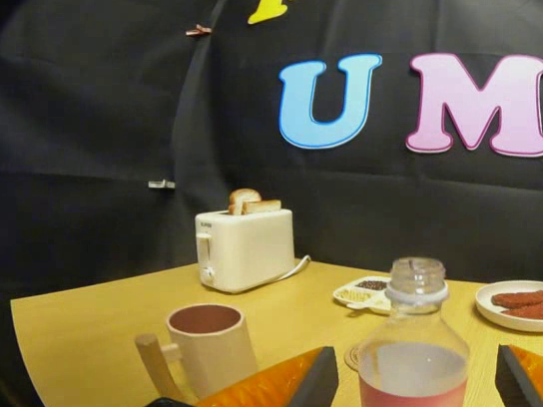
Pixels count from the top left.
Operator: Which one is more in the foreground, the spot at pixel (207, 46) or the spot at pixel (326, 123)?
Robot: The spot at pixel (326, 123)
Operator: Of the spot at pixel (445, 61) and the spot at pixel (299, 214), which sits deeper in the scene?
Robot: The spot at pixel (299, 214)
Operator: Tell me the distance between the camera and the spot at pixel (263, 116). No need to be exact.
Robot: 40 in
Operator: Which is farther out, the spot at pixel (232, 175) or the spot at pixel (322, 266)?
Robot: The spot at pixel (232, 175)
